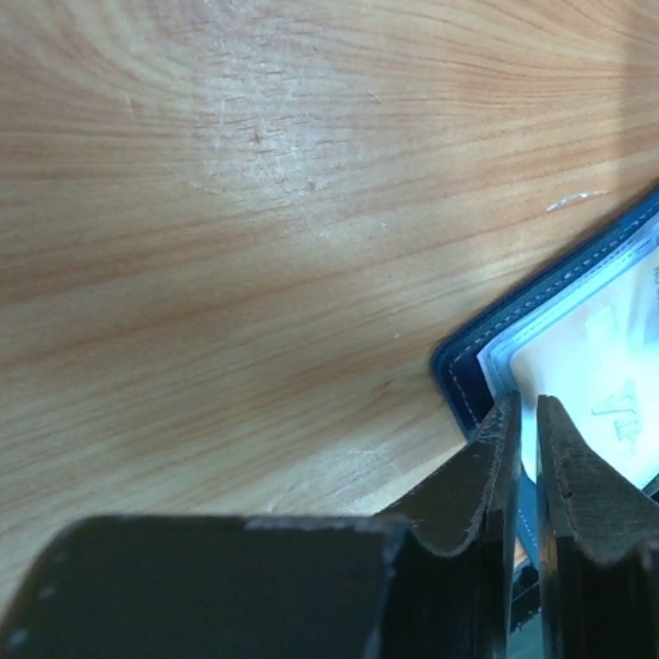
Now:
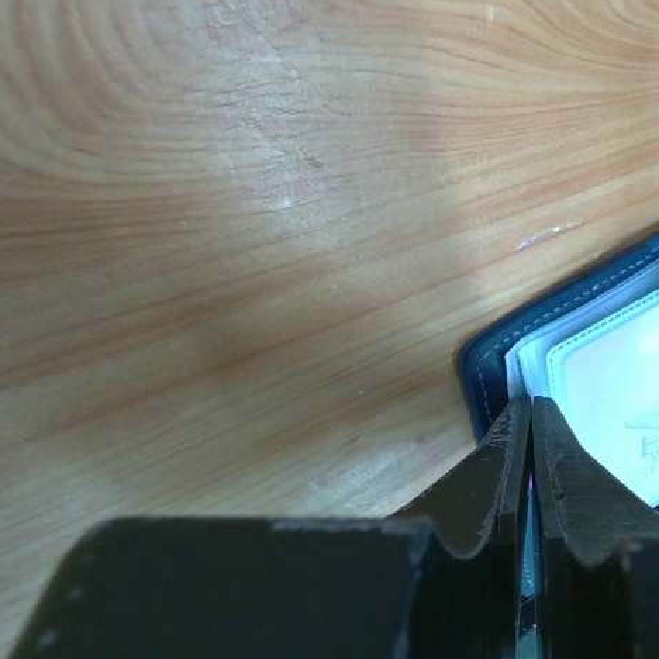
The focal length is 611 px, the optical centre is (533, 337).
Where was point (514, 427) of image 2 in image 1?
on the gripper
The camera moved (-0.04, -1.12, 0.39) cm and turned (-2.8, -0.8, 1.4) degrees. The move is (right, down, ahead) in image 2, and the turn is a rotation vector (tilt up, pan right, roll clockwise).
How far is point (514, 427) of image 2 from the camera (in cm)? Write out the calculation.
In image 1: it moves with the camera, so can't triangulate
Estimated depth ≈ 11.7 cm
